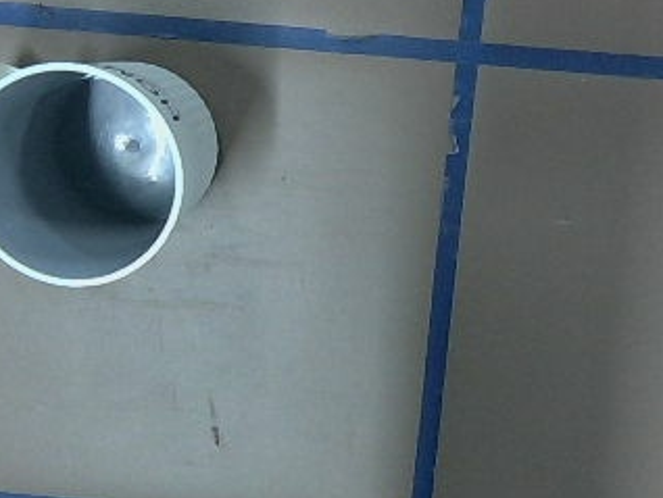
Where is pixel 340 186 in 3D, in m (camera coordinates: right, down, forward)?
(0.004, -0.029, 0.444)

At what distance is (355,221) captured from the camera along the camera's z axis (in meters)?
0.448

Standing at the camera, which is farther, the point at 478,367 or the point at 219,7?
the point at 478,367

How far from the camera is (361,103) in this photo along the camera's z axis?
0.435 meters

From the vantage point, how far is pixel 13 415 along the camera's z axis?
480 millimetres

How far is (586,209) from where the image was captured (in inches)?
17.32

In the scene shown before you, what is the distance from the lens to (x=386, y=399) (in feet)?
1.532

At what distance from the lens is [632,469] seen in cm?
46.8

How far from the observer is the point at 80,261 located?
0.385 m

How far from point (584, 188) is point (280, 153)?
5.53 inches

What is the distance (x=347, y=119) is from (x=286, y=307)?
0.094 m

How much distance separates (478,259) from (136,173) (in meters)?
0.164

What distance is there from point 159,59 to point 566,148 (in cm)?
18.9

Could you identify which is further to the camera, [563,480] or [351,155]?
[563,480]

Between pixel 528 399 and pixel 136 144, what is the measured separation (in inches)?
8.67

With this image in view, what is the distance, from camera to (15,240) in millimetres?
373

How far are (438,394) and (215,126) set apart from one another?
0.166m

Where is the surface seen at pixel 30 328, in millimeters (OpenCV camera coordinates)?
(-144, 38, 469)

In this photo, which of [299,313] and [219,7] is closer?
[219,7]

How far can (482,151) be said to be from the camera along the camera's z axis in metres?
0.436

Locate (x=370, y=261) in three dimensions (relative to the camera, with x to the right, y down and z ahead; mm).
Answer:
(18, 6, 452)
